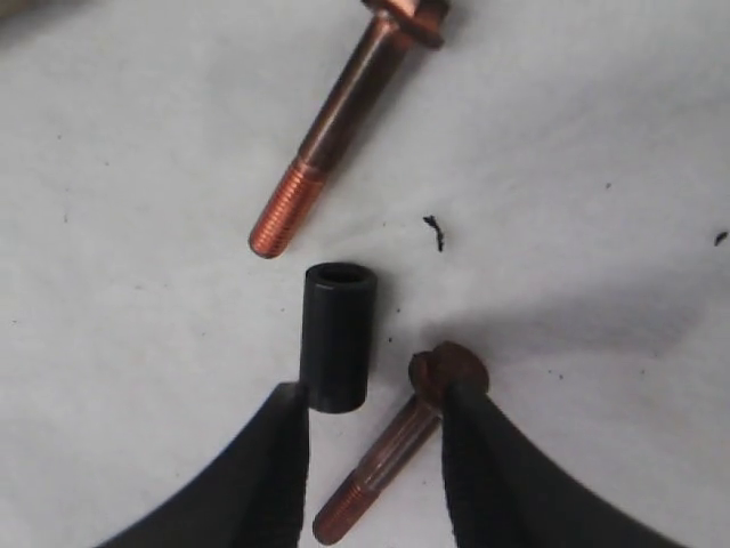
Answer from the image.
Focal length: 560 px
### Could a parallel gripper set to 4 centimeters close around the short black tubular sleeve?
yes

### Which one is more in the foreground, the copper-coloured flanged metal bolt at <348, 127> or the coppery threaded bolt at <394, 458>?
The copper-coloured flanged metal bolt is closest.

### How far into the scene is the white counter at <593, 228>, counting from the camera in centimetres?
Looks like 12.7 centimeters.

